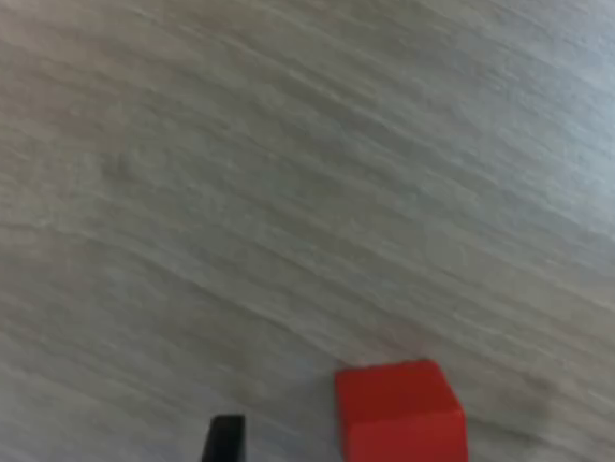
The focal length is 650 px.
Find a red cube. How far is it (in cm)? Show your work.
Position in the image: (399, 408)
Opposite edges: (341, 423), (462, 408)
Size in the image = √((462 - 341)² + (423 - 408)²) = 122 px
True size ≈ 2.6 cm
Depth = focal length · true size / size in the image = 650 · 2.6 / 122 = 13.9 cm
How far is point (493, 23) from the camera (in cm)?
15.0
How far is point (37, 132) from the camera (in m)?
0.151
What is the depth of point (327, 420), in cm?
16.7
